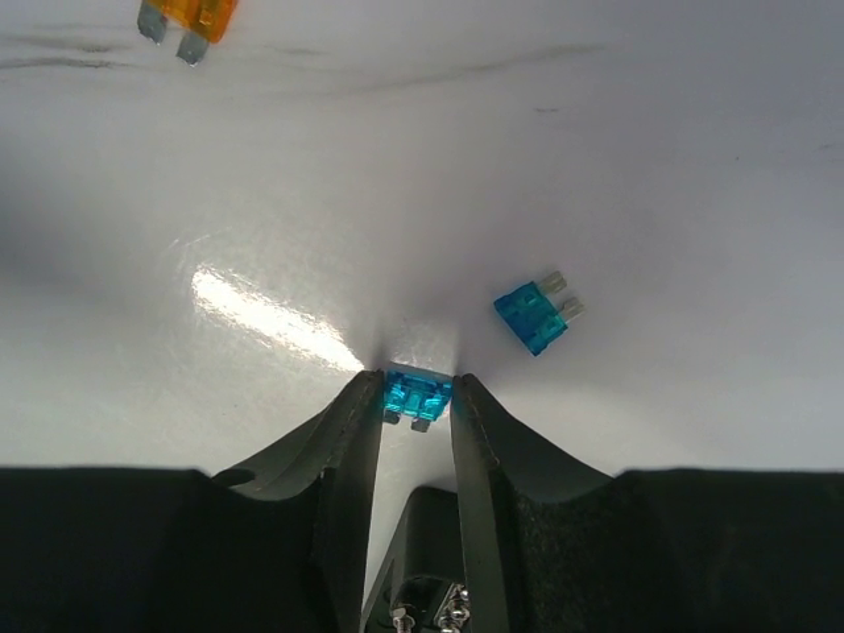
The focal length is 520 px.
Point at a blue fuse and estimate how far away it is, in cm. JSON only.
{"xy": [525, 309], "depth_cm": 13.6}
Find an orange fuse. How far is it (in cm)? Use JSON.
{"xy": [203, 32], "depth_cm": 10.8}
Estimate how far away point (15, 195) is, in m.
0.129
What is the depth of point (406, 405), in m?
0.150
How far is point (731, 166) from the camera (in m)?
0.119
